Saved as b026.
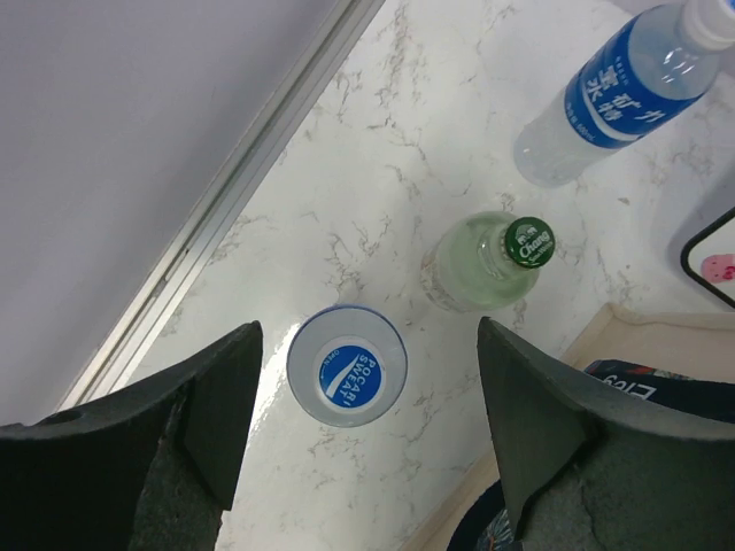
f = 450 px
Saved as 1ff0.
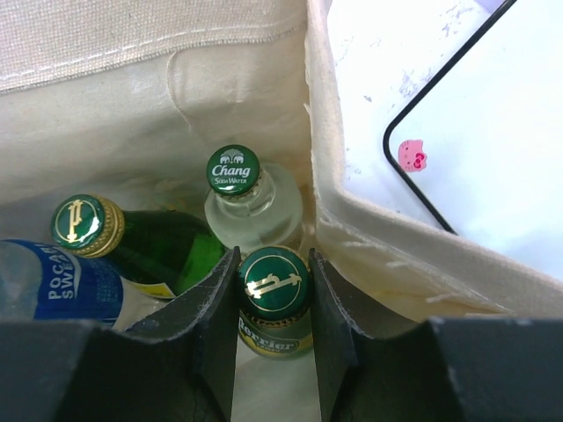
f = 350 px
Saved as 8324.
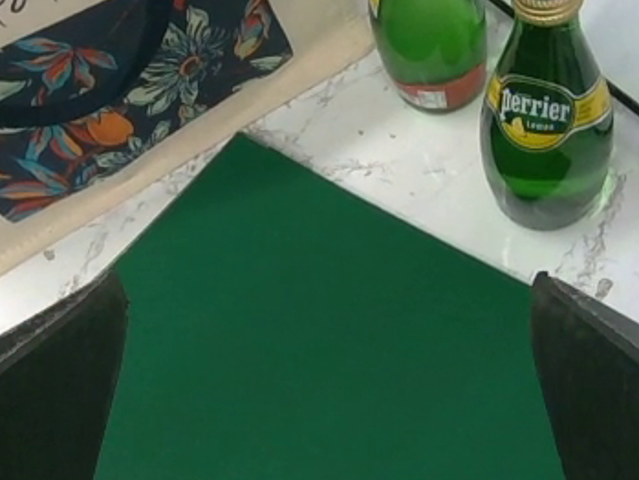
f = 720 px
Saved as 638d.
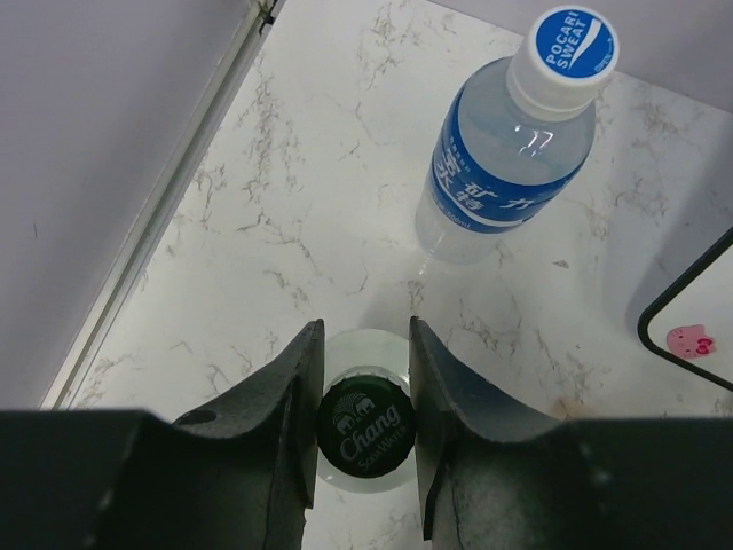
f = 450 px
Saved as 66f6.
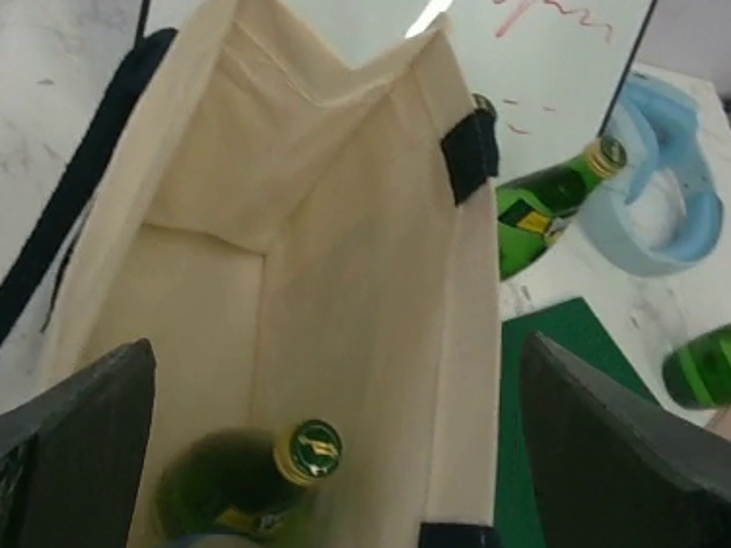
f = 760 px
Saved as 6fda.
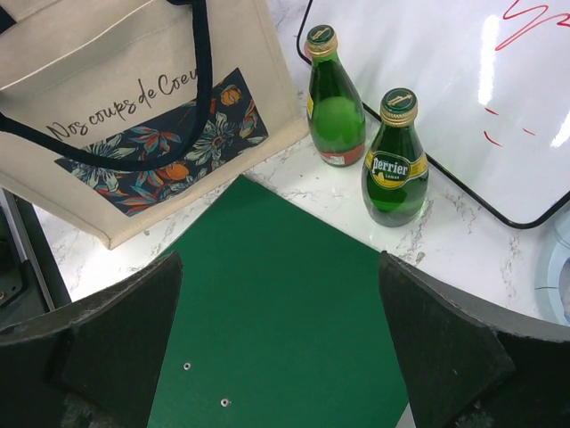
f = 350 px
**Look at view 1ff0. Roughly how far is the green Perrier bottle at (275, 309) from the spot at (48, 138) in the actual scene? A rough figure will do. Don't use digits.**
twelve centimetres

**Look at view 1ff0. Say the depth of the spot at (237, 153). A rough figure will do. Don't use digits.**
seventeen centimetres

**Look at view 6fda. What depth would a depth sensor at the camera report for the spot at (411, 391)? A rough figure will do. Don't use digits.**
eleven centimetres

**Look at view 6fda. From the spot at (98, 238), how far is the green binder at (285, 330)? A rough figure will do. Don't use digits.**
thirty-four centimetres

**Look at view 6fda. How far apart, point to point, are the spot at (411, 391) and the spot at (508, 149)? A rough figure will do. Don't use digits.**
thirty-two centimetres

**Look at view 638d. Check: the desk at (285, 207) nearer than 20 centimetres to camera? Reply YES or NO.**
NO

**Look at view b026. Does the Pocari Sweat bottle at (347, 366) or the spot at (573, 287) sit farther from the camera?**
the spot at (573, 287)

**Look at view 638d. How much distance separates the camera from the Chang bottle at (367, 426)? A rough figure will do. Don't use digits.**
eleven centimetres

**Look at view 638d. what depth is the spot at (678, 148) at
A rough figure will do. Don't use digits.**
thirty-five centimetres

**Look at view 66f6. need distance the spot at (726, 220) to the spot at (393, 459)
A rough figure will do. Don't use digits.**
sixty-nine centimetres

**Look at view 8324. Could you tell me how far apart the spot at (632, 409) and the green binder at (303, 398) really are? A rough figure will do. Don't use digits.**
thirty centimetres

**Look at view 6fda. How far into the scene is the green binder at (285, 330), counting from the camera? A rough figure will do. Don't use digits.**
thirty-six centimetres

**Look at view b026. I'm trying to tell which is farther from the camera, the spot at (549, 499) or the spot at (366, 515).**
the spot at (366, 515)

